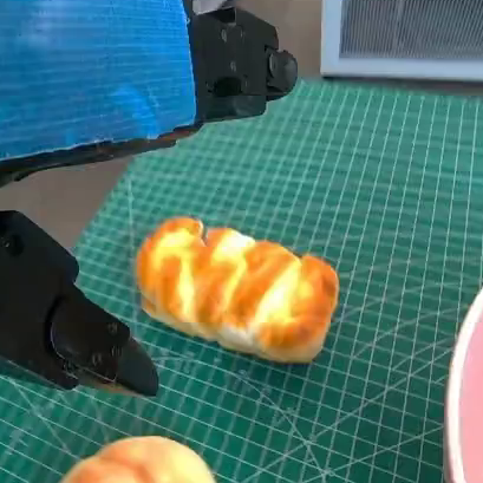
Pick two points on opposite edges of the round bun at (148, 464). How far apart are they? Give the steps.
Real size ≈ 5.7 cm
Edges: (76, 464), (207, 464)
Size in pixels = 207 − 76 = 131 px
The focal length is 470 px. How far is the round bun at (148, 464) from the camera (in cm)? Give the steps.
Depth = focal length × real size / size in pixels = 470 × 5.7 / 131 = 20.5 cm
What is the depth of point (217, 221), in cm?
31.3
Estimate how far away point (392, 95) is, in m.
0.364
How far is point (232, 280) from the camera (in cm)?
23.6
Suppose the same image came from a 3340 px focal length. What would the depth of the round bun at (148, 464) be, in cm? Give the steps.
Depth = focal length × real size / size in pixels = 3340 × 5.7 / 131 = 145.3 cm
